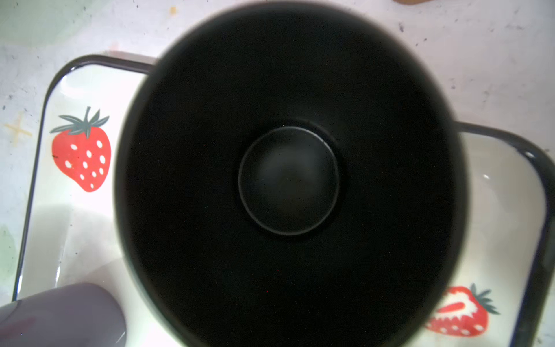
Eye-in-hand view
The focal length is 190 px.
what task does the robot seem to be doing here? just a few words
moving a cup on or off a tray
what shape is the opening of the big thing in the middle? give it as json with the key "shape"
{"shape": "round"}
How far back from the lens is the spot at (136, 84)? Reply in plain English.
Around 147mm.
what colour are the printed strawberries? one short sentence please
the strawberries are red.
